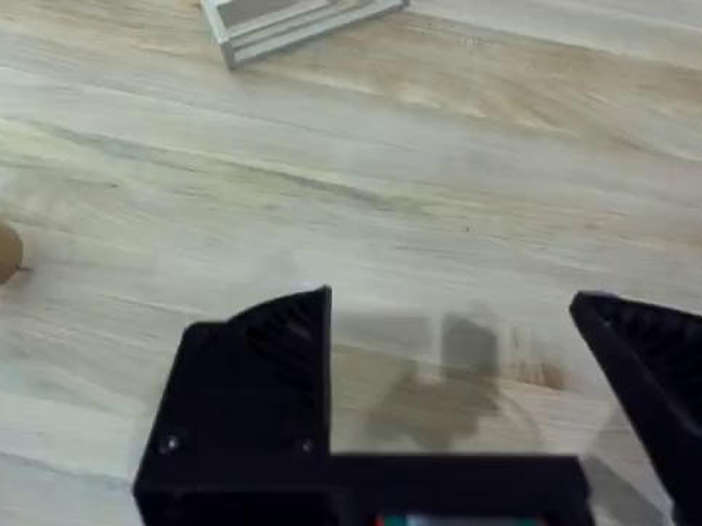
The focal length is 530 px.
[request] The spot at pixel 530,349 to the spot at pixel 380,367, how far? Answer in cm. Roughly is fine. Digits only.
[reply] 13
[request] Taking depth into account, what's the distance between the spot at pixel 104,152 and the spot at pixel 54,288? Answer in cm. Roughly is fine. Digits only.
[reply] 13
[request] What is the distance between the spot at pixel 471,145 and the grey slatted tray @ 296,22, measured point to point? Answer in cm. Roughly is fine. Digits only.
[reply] 20
